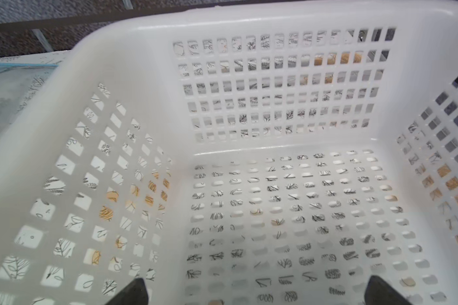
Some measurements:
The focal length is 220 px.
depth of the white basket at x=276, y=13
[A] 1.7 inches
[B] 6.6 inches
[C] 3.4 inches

B

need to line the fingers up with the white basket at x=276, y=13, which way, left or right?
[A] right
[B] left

A

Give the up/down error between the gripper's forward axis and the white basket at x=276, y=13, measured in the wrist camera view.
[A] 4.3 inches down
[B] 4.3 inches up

B

